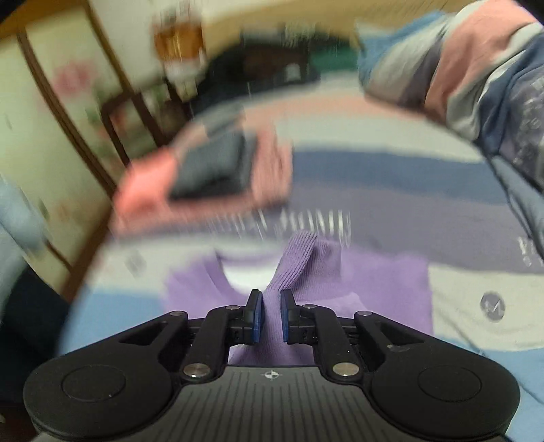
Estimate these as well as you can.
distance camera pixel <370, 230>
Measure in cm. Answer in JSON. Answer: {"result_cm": 33.5}
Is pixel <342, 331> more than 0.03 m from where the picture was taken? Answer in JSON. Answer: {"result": true}
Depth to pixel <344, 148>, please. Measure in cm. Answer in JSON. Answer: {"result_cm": 49.7}
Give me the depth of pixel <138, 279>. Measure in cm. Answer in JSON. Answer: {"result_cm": 39.0}
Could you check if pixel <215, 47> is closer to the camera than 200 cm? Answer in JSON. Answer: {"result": true}
